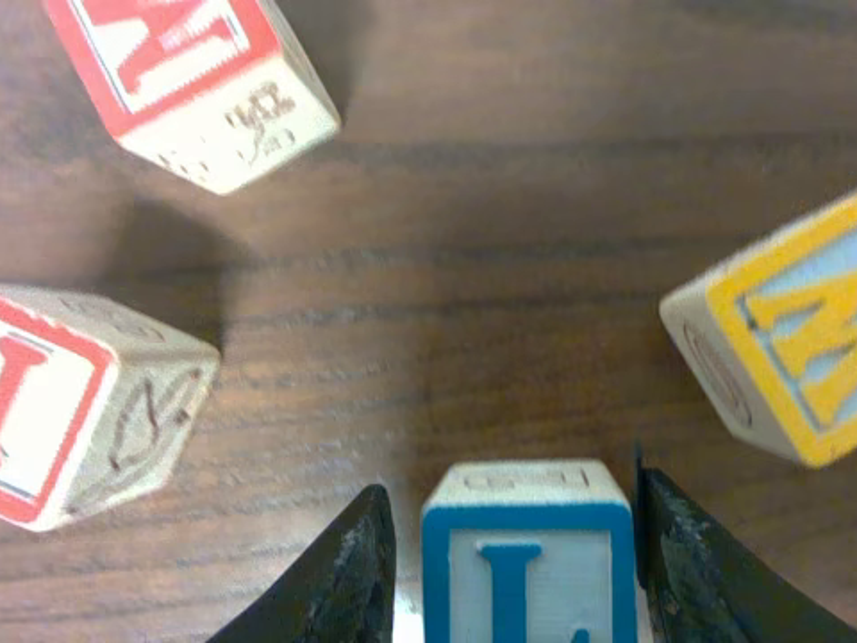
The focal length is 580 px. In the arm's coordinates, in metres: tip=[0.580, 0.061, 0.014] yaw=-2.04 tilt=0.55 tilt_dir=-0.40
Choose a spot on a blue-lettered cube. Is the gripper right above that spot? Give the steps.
Blue-lettered cube: at (527, 520)
Spot straight below the gripper: (497, 531)
Offset right in the picture ≈ 0.005 m
Offset up in the picture ≈ 0.005 m
Picture right, in the arm's axes = (cos(yaw), sin(yaw)) = (cos(-2.04), sin(-2.04)) = (-0.452, -0.892)
Picture up, in the arm's axes = (-sin(yaw), cos(yaw)) = (0.892, -0.452)
Move = offset right × picture right + offset up × picture up = 0.005 × (-0.452, -0.892) + 0.005 × (0.892, -0.452) = (0.002, -0.007) m
Goal = tip + move = (0.580, 0.061) + (0.002, -0.007) = (0.582, 0.054) m
Length of the move = √(0.002² + (-0.007)²) = 0.007 m
Lined up (within 0.02 m)? 0.007 < 0.02, so yes
